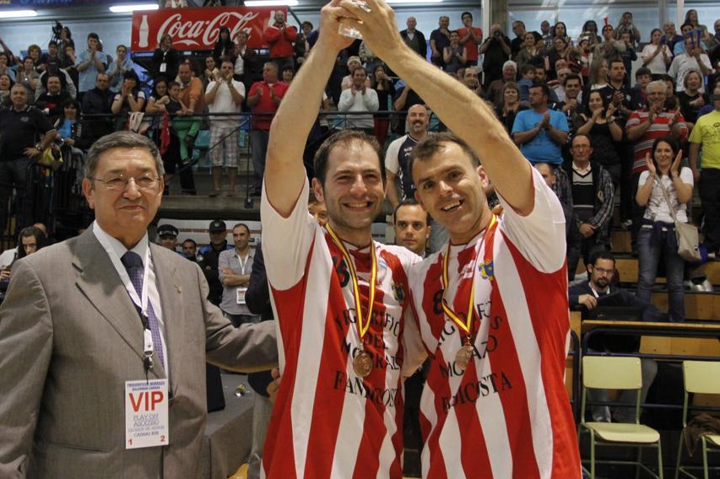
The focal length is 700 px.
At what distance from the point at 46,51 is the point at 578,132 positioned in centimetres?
1304

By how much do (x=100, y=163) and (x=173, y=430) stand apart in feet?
2.69

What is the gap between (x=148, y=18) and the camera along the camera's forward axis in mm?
13377

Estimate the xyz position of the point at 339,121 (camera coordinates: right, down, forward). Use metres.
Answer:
(-0.30, -1.71, 10.01)

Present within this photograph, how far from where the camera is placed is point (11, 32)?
59.8ft

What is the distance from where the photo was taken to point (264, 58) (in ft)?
38.3

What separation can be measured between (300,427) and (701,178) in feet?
25.6

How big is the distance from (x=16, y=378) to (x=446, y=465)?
1.13 meters

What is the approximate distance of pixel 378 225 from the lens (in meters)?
10.5

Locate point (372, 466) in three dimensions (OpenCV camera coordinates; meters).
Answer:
(0.03, 0.56, 1.72)

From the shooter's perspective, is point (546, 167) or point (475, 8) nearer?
point (546, 167)

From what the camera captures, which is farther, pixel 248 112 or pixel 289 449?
pixel 248 112

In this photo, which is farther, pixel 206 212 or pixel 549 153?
pixel 206 212

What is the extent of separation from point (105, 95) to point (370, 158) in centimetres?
985

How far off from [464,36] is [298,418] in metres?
10.8

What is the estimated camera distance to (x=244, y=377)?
7.28m

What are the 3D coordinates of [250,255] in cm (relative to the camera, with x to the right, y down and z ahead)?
(-132, 19, 832)

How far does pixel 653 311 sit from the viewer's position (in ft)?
21.3

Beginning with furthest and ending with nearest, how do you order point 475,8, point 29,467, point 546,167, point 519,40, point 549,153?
point 475,8 > point 519,40 > point 549,153 > point 546,167 > point 29,467

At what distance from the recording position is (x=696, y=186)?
8466 mm

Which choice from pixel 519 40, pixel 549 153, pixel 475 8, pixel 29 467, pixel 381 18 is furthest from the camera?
pixel 475 8

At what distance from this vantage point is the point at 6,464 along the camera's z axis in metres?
1.74

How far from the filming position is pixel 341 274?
185 cm
